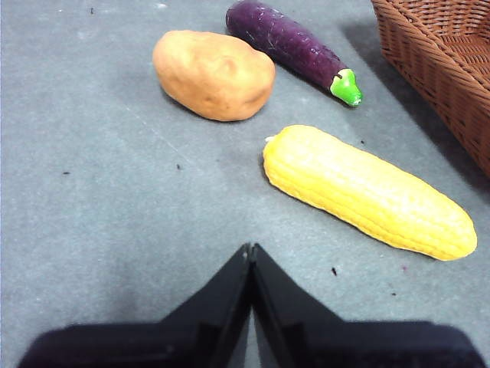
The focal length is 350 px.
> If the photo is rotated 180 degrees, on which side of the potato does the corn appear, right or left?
left
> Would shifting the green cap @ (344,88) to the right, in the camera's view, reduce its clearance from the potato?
no
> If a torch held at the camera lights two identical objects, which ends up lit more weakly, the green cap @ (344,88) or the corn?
the green cap
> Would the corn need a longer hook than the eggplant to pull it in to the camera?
no
